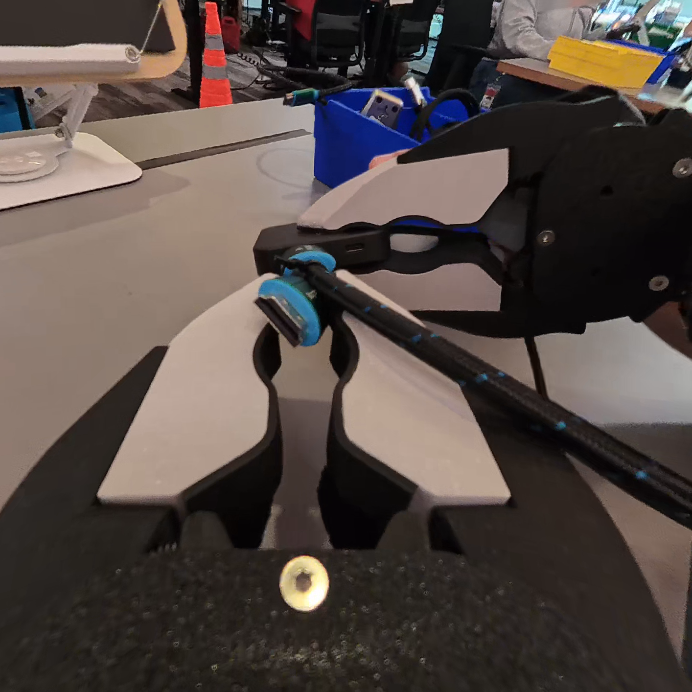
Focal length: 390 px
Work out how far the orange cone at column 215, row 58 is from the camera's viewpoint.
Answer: Its depth is about 1624 mm.
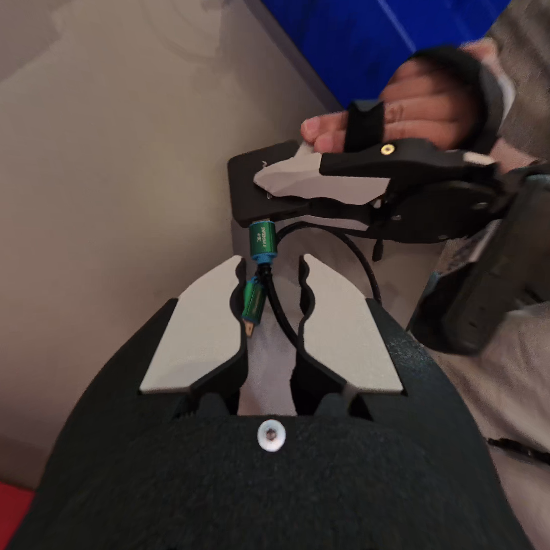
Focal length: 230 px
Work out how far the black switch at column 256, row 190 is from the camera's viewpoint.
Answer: Its depth is about 174 mm.
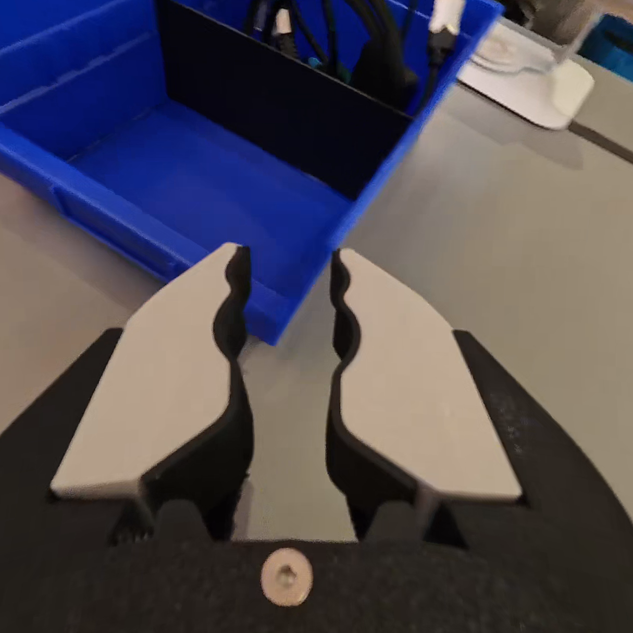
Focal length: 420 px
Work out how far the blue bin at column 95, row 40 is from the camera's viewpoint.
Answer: Its depth is about 240 mm.
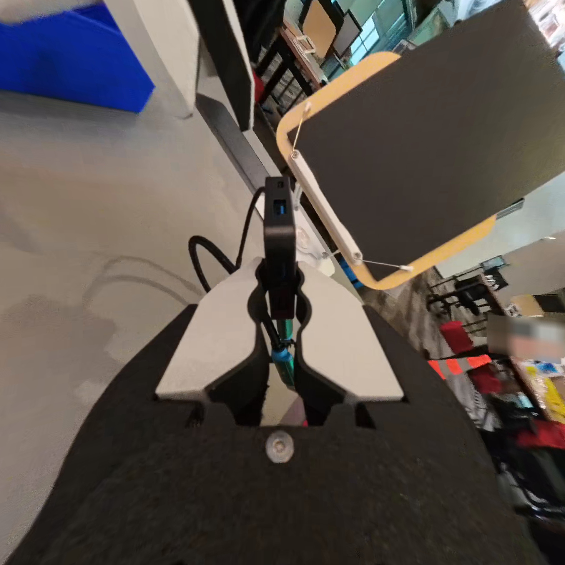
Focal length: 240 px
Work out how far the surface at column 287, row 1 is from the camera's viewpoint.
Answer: Its depth is about 2497 mm.
